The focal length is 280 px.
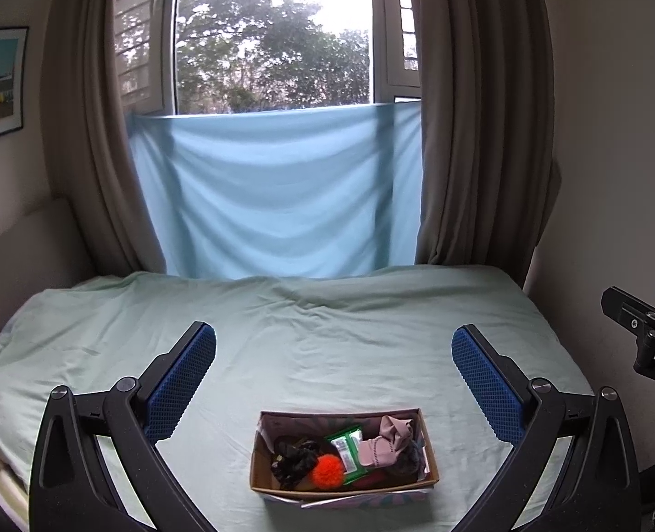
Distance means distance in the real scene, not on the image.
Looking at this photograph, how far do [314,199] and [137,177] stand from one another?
2.566 feet

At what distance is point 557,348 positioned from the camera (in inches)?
24.46

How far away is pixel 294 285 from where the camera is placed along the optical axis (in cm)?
96.4

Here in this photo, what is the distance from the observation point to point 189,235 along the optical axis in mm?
1196

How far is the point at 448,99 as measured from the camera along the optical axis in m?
0.719

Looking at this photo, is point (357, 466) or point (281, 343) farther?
point (281, 343)

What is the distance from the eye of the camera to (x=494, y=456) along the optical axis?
0.423 metres

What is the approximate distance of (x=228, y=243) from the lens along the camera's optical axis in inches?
47.81

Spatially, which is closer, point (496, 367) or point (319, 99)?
point (496, 367)

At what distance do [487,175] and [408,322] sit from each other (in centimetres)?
61.7

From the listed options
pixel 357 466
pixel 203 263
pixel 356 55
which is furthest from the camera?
pixel 203 263

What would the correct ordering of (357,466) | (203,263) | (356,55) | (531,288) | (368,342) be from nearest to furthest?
1. (357,466)
2. (368,342)
3. (356,55)
4. (531,288)
5. (203,263)

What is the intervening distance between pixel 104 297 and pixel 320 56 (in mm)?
1275

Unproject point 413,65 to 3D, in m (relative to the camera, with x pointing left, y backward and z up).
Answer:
(-0.333, -0.859, 0.773)

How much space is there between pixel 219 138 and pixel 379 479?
119.1 cm

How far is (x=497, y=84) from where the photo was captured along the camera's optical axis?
698 millimetres

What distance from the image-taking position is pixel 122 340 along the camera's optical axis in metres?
0.747

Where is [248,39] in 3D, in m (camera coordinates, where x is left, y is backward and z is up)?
(0.321, -0.816, 0.882)

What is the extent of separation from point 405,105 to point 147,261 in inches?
50.67

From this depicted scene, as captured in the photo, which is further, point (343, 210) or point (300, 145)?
point (343, 210)

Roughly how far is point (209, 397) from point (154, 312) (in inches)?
18.05

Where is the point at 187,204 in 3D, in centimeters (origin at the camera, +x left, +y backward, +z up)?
(62.3, -112.3, 26.2)

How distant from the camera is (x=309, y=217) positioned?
1.161m
